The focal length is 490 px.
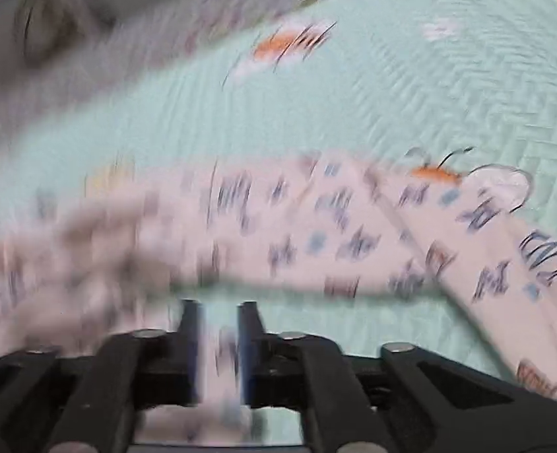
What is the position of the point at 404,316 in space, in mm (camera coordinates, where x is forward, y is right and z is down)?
(249, 66, 47)

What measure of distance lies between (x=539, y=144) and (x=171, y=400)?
0.30m

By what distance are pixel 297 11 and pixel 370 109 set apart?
17.44 inches

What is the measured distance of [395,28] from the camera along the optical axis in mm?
530

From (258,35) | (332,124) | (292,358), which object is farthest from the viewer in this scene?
(258,35)

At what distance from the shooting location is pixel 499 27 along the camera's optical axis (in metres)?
0.43

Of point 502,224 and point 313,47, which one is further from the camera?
point 313,47

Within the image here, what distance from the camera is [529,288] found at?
0.694 ft

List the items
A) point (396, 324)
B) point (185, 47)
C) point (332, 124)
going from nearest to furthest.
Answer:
1. point (396, 324)
2. point (332, 124)
3. point (185, 47)

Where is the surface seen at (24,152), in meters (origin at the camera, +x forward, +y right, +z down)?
(0.779, -0.444, -0.127)

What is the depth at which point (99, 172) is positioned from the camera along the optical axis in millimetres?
565

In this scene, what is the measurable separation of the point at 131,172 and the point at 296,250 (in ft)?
0.92

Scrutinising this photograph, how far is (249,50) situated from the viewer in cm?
68.0

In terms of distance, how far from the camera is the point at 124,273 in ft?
1.09

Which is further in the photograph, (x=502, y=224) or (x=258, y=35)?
(x=258, y=35)

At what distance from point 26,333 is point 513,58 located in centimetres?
44.8

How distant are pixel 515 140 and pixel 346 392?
289 mm

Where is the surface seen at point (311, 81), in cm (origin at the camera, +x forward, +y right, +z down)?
(51.7, 3.8, -15.6)

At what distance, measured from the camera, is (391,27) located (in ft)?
1.78

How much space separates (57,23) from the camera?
87.21 inches

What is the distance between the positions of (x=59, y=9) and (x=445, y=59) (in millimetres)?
2353

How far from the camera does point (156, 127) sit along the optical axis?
60.2 centimetres

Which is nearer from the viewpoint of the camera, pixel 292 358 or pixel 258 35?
pixel 292 358
